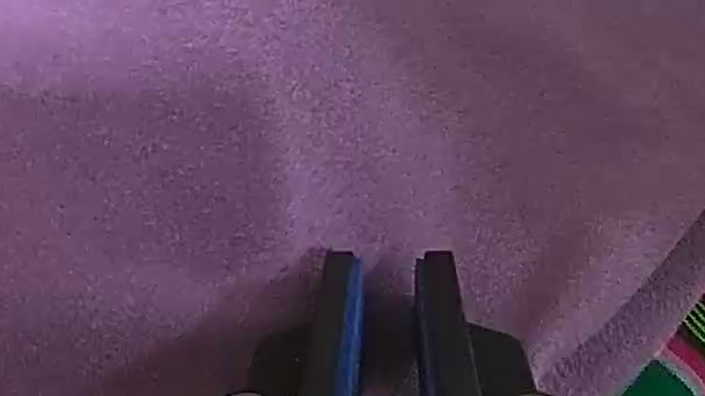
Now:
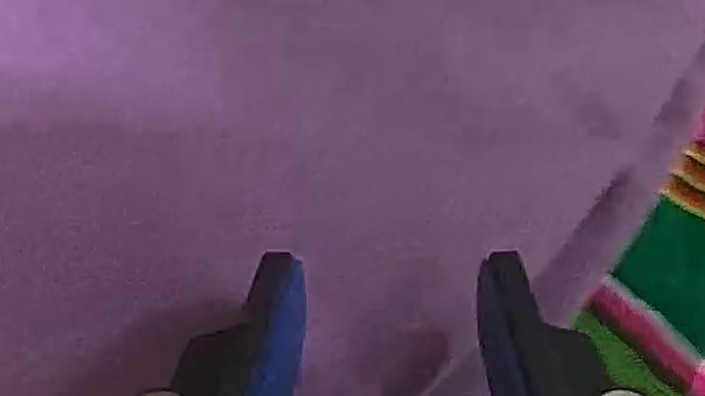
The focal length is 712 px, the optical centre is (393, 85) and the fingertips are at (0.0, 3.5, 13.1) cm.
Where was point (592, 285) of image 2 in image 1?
[704, 282]
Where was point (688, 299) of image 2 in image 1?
out of view
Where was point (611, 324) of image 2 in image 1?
out of view
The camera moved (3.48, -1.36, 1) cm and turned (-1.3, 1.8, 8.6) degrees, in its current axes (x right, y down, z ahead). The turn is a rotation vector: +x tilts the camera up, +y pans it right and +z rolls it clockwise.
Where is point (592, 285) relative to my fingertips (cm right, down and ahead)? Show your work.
Match in image 1: (704, 282)
Lens distortion: too large to triangulate
Estimated depth ≈ 16.0 cm
Right of the camera ≈ 4.7 cm
Down from the camera ≈ 4.7 cm
From the fingertips = (right, down, depth) − fingertips = (4.7, 4.7, 16.0) − (0.0, 3.5, 13.1) = (4.7, 1.2, 2.9) cm
If I closed now, would that point be between the fingertips? no
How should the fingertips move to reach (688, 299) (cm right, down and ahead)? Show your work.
Match in image 1: out of view, so can't triangulate
Estimated depth ≈ 16.9 cm
Right of the camera ≈ 7.7 cm
Down from the camera ≈ 5.6 cm
From the fingertips = (right, down, depth) − fingertips = (7.7, 5.6, 16.9) − (0.0, 3.5, 13.1) = (7.7, 2.1, 3.8) cm
If I closed now, would that point be between the fingertips? no
